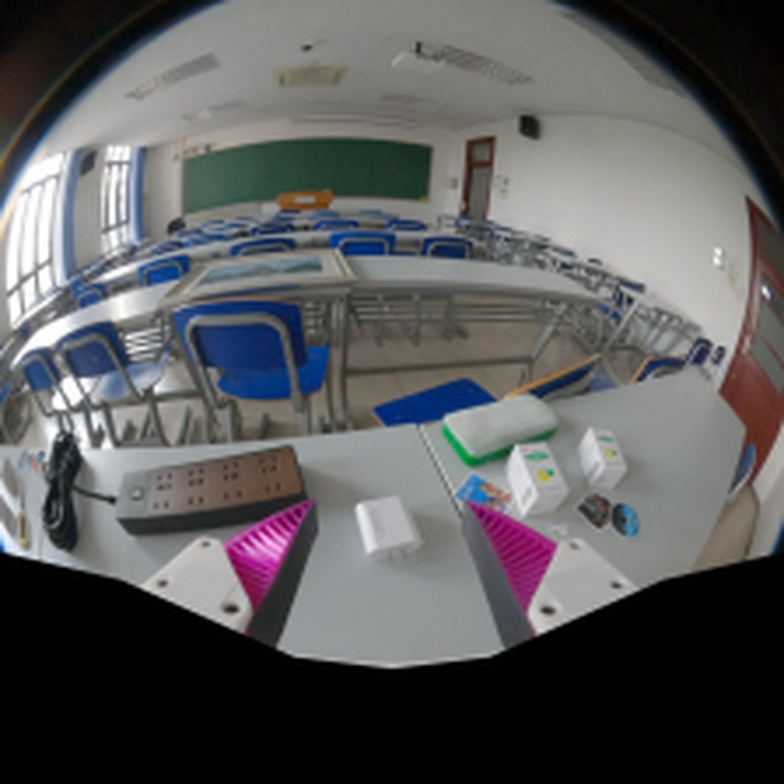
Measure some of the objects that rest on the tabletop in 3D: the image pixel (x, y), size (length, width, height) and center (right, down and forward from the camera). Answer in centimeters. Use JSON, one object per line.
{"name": "small white box", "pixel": [537, 481], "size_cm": [7.3, 4.8, 4.5], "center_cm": [15.5, 10.1, 30.4]}

